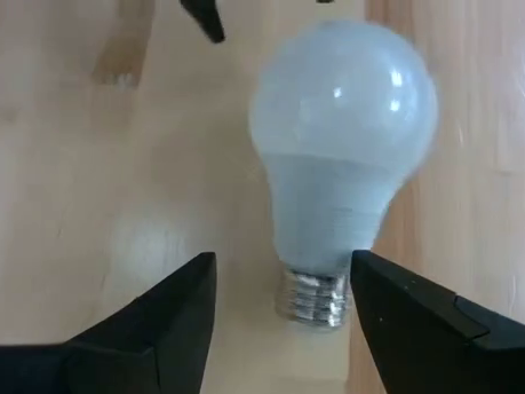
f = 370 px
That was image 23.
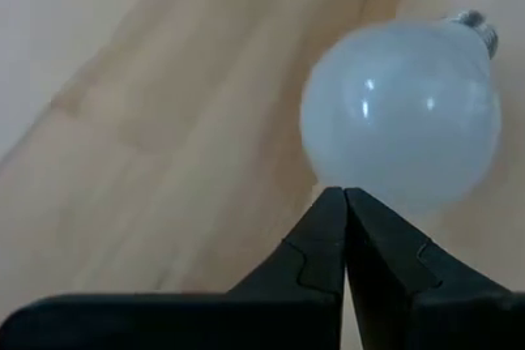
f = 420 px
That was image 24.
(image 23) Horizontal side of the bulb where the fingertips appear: left
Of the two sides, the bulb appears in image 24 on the right.
